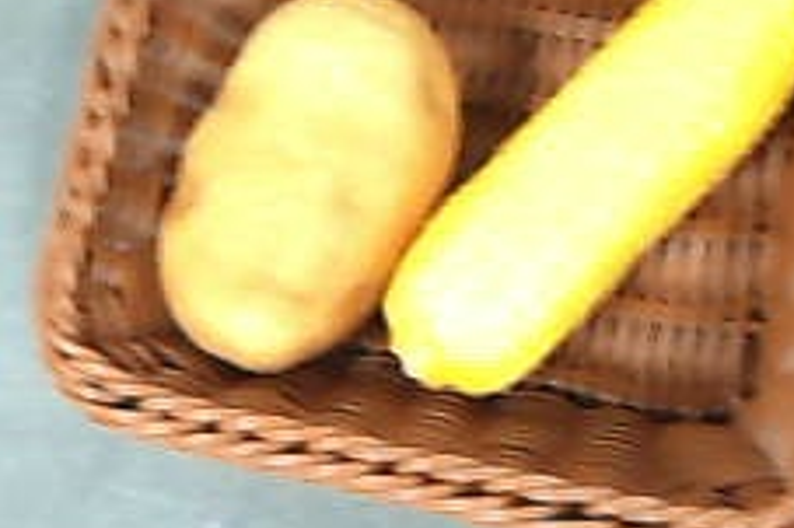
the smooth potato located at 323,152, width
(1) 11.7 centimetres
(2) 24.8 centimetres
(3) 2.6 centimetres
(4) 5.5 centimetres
4
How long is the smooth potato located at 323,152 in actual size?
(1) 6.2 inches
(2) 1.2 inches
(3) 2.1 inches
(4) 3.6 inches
4
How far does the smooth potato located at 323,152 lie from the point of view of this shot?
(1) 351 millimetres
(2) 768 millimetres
1
